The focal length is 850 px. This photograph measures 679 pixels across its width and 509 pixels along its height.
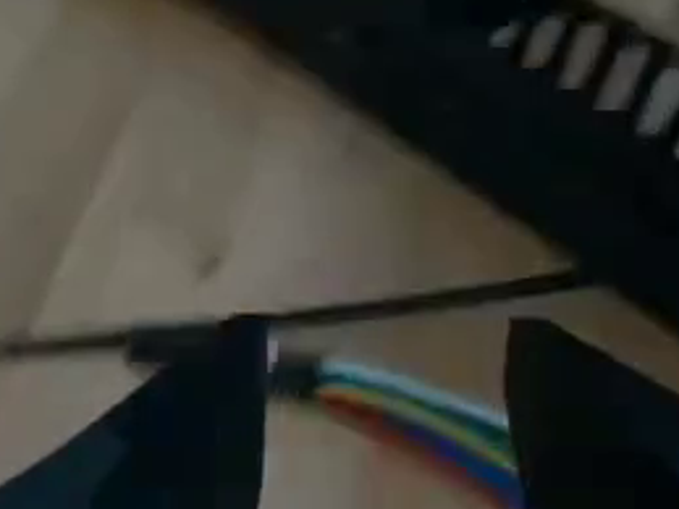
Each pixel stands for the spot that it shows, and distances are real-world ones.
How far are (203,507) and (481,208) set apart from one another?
0.642 ft

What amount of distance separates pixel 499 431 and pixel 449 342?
2.7 cm

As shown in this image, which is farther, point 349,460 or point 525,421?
point 349,460

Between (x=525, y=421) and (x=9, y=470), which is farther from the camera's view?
(x=9, y=470)

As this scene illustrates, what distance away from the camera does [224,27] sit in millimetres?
299

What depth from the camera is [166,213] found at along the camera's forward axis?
0.788 ft

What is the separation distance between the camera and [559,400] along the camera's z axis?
8.8 cm

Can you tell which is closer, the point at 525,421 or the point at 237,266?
the point at 525,421

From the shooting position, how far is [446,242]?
0.24m

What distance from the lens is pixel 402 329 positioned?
0.23 m

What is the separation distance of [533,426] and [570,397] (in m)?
0.01

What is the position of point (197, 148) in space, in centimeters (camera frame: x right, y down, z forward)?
(-4.4, -3.3, 25.9)

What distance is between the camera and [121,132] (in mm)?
259

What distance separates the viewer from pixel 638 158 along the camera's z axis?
0.750 ft

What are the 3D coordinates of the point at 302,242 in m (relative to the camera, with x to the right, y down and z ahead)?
(-0.011, -0.004, 0.239)

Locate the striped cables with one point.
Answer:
(418, 421)

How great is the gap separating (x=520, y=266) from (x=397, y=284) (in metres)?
0.04

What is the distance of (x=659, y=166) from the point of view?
226 millimetres
